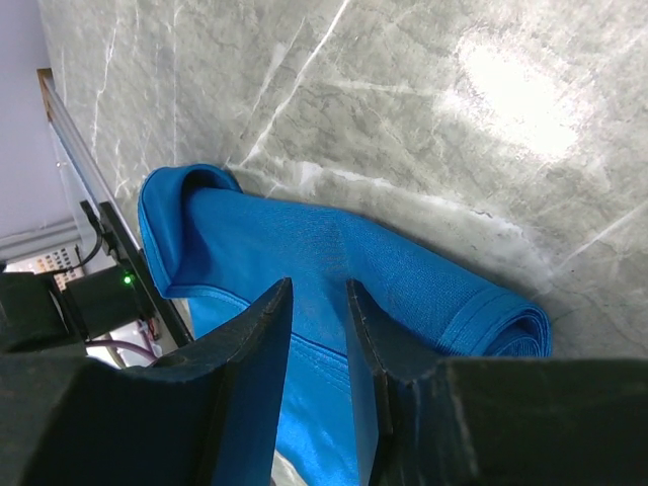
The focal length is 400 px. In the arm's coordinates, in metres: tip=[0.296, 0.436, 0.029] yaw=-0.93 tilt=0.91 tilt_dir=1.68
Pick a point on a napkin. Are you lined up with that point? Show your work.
Napkin: at (334, 243)
Where the gripper would land if lowered straight down: (333, 282)
Gap right in the picture ≈ 0.000 m
Gap up in the picture ≈ 0.017 m
Picture right, in the arm's axes = (cos(yaw), sin(yaw)) = (cos(-0.93), sin(-0.93)) = (0.598, -0.802)
Picture up, in the arm's axes = (-sin(yaw), cos(yaw)) = (0.802, 0.598)
Move = gap right * picture right + gap up * picture up = 0.000 * (0.598, -0.802) + 0.017 * (0.802, 0.598) = (0.014, 0.010) m
New position = tip + move = (0.296, 0.436) + (0.014, 0.010) = (0.310, 0.446) m
Length of the move = sqrt(0.014^2 + 0.010^2) = 0.017 m
Lined up (within 0.02 m)? 0.017 < 0.02, so yes
